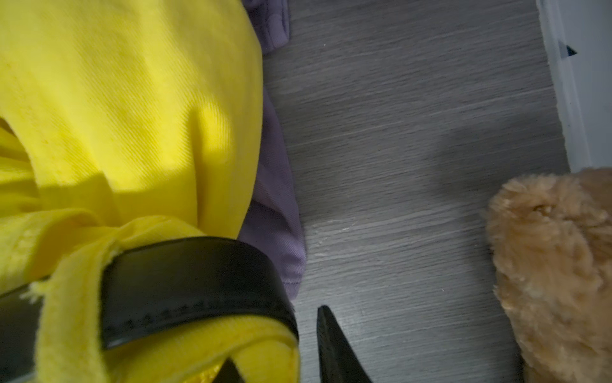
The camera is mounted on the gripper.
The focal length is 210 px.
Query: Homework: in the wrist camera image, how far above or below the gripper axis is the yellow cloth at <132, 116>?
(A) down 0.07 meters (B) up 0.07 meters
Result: B
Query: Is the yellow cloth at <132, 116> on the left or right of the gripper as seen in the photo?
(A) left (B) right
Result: A
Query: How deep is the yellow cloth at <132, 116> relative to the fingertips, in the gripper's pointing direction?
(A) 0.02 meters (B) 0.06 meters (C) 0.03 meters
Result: C
